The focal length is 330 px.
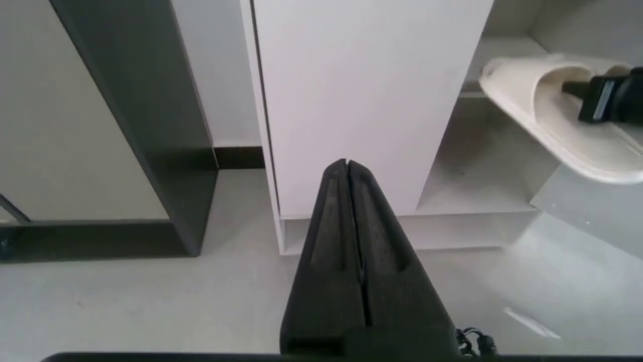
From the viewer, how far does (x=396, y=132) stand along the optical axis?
389mm

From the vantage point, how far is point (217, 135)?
66.7 cm

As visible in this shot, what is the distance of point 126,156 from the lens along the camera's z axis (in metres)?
0.391

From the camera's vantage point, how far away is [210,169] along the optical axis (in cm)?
65.9

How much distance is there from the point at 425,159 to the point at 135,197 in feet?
1.292

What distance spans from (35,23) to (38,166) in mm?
193

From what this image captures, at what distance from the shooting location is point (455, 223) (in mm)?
602

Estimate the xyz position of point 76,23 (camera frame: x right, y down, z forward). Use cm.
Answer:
(-21.5, -14.4, 28.6)

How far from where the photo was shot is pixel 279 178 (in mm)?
438

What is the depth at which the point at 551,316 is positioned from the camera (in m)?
0.533

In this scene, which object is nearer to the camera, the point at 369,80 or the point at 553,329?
the point at 369,80

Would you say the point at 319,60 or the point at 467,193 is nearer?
the point at 319,60

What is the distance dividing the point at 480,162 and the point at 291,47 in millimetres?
425

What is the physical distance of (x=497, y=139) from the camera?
61.2 cm

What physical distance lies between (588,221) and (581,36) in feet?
0.849

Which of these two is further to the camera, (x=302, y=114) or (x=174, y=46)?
(x=174, y=46)

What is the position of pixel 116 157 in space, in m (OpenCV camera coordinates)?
(-0.245, -0.035, 0.391)

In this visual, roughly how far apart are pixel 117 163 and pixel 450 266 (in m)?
0.544

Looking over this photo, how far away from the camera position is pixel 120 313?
1.678ft

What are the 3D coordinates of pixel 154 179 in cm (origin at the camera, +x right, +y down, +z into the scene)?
(-21.7, -0.9, 42.6)

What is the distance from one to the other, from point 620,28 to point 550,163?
0.180 metres
